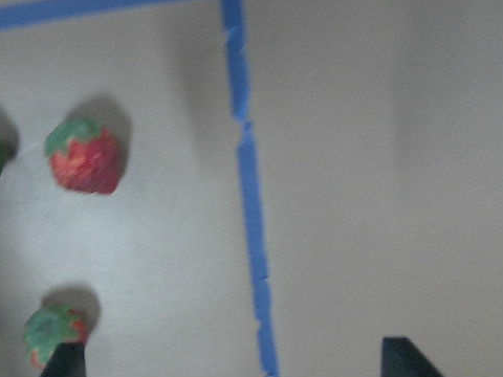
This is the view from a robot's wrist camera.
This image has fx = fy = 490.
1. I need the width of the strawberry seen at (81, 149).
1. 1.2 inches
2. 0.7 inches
1
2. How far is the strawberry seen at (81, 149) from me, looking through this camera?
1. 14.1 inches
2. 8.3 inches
2
